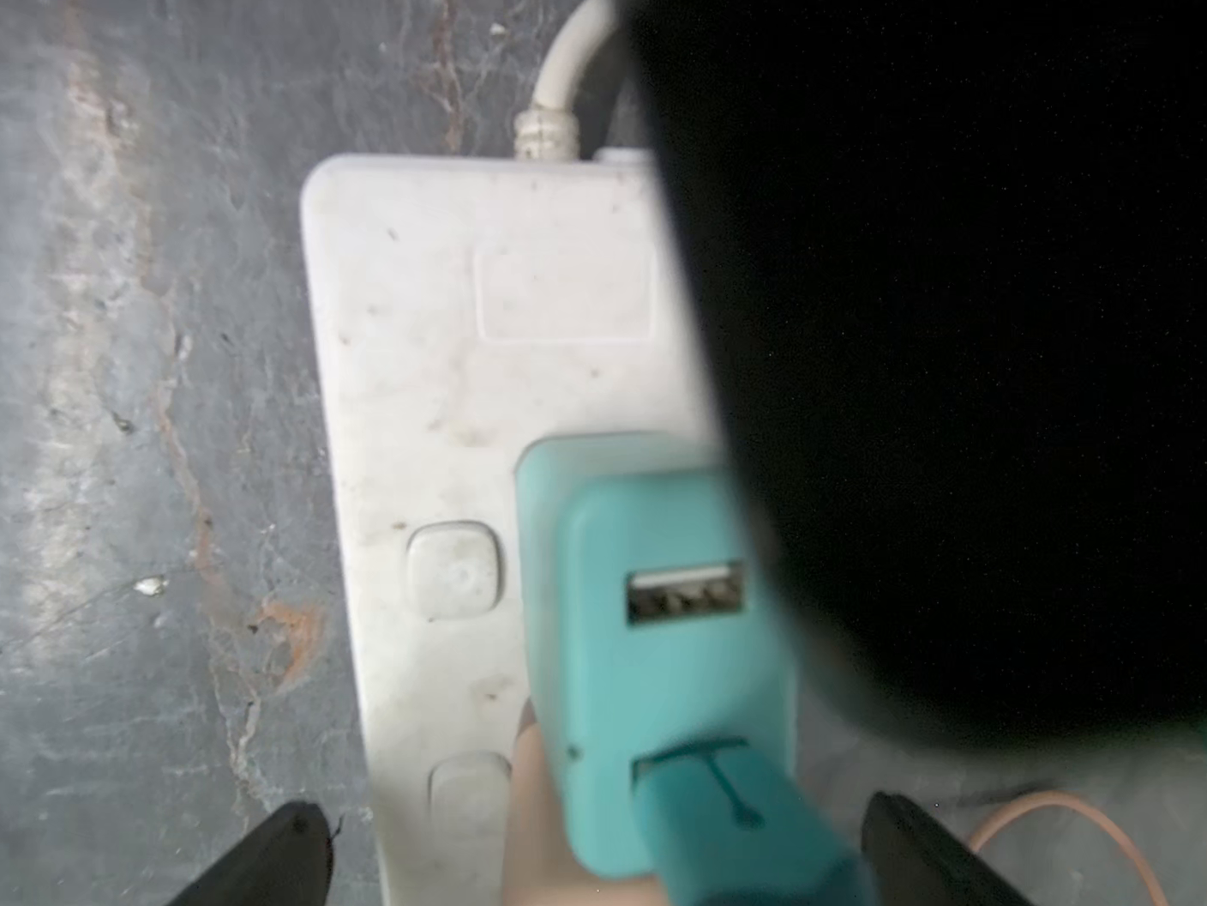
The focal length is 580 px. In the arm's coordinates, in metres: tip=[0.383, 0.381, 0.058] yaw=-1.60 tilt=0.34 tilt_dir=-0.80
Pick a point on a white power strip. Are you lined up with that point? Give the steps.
White power strip: pixel (495, 292)
Going straight down, the gripper lands at: (554, 672)
Gap right in the picture ≈ -0.014 m
Gap up in the picture ≈ 0.078 m
Picture right, in the arm's axes = (cos(yaw), sin(yaw)) = (cos(-1.60), sin(-1.60)) = (-0.029, -1.000)
Picture up, in the arm's axes = (-sin(yaw), cos(yaw)) = (1.000, -0.029)
Move = gap right × picture right + gap up × picture up = -0.014 × (-0.029, -1.000) + 0.078 × (1.000, -0.029) = (0.078, 0.012) m
Goal = tip + move = (0.383, 0.381) + (0.078, 0.012) = (0.461, 0.393) m
Length of the move = √(0.078² + 0.012²) = 0.079 m
Lined up (within 0.02 m)? 0.079 ≥ 0.02, so no
